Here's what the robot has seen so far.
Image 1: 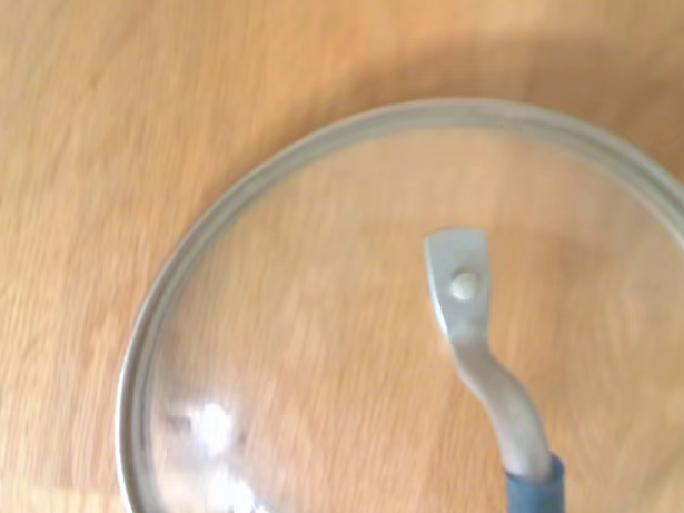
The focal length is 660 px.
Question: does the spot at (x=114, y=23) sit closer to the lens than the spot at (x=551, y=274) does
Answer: Yes

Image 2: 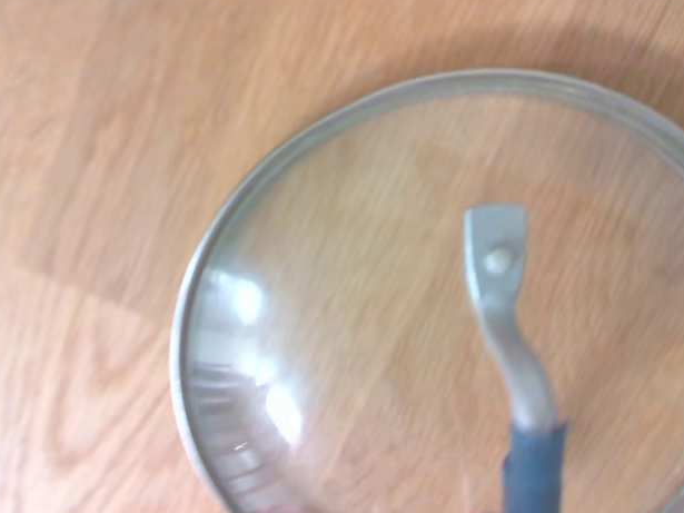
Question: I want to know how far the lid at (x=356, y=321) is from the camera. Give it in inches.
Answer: 7.3

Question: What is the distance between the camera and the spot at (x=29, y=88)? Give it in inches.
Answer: 6.6

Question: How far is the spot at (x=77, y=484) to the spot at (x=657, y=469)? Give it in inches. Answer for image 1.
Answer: 6.6

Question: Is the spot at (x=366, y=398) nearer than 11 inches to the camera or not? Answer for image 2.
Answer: Yes

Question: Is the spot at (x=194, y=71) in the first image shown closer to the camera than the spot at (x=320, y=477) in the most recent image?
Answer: Yes

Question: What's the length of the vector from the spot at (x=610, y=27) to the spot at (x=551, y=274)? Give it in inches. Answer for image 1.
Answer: 2.6

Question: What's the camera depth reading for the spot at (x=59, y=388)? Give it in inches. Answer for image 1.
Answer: 6.7

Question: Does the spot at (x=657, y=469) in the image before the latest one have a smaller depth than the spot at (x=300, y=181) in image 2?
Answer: No

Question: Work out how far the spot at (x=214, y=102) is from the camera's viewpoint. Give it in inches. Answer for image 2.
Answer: 6.6

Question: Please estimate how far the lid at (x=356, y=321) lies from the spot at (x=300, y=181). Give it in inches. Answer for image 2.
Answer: 1.6

